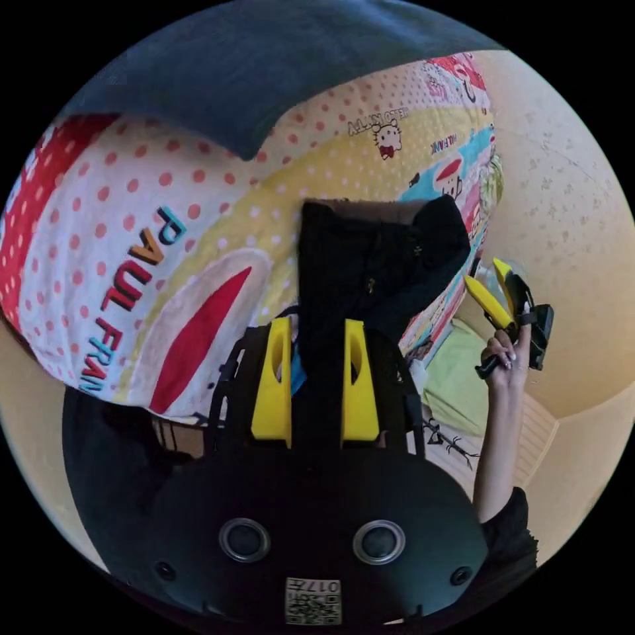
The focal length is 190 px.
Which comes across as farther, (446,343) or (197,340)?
(446,343)

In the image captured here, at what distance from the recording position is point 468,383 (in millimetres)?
1353

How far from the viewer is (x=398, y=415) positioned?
0.066 metres

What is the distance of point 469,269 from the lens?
837 mm

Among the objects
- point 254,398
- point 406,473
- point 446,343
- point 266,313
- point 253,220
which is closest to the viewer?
point 406,473

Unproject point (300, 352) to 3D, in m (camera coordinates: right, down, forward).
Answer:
(-0.022, 0.029, 0.192)

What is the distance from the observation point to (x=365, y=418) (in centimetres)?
6.6

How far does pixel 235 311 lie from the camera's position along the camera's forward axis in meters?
0.122

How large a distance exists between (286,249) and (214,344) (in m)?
0.087

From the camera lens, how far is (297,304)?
0.536 feet

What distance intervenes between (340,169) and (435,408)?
1.963m

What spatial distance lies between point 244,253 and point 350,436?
0.113 m

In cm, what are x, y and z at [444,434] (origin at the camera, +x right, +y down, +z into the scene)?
(119.2, 107.8, 138.1)

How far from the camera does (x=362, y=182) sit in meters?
0.136

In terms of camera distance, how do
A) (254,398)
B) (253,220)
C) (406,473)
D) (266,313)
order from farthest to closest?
(266,313)
(253,220)
(254,398)
(406,473)

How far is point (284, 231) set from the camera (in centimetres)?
11.7

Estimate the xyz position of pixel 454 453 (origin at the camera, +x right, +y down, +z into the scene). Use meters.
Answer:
(1.286, 1.256, 1.258)

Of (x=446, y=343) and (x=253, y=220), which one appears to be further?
(x=446, y=343)

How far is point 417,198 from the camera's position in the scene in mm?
211

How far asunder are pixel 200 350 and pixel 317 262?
11.0 centimetres

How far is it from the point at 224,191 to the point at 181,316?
3.07 inches

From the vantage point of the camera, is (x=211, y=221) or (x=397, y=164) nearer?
(x=211, y=221)

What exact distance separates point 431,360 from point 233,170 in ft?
6.358
